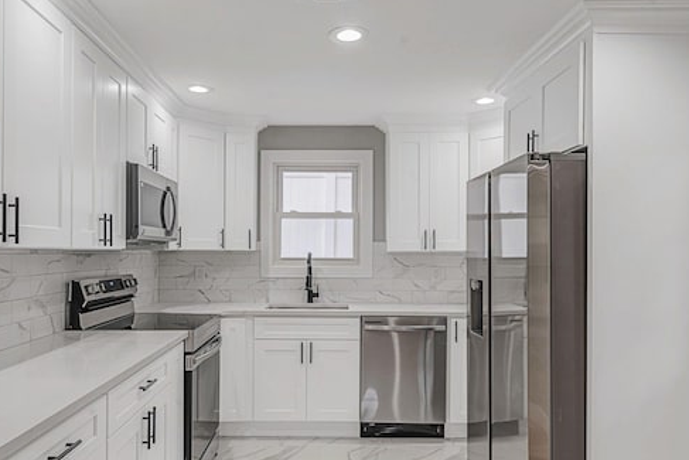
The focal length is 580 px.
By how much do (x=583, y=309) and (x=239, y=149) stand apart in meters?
2.97

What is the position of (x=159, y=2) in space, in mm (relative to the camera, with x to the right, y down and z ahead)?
(-769, -944, 2444)

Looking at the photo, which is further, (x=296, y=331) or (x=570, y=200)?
(x=296, y=331)

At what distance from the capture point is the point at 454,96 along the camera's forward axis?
3950 mm

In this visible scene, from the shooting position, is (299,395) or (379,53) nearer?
(379,53)

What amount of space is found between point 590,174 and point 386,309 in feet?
6.98

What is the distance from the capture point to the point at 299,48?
2997 mm

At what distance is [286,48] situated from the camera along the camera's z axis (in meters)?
3.00

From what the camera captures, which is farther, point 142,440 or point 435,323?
point 435,323

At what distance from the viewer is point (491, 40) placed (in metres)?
2.87

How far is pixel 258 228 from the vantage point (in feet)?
15.9

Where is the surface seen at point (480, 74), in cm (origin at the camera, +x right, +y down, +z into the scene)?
(80, -91, 343)

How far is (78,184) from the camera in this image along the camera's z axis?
243cm

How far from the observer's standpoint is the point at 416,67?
3.30 m

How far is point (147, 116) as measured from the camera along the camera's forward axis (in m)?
3.54

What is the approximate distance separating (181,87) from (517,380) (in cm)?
268

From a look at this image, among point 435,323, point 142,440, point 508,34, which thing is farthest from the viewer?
point 435,323

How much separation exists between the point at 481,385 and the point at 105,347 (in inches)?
75.1

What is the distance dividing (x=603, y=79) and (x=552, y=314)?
3.36ft

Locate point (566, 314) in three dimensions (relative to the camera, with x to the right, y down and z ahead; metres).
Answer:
(0.94, 0.36, 2.45)

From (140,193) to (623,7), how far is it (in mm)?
2457

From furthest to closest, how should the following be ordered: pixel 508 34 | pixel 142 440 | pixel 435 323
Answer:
pixel 435 323 → pixel 508 34 → pixel 142 440

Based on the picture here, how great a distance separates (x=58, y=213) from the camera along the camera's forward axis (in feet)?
7.34
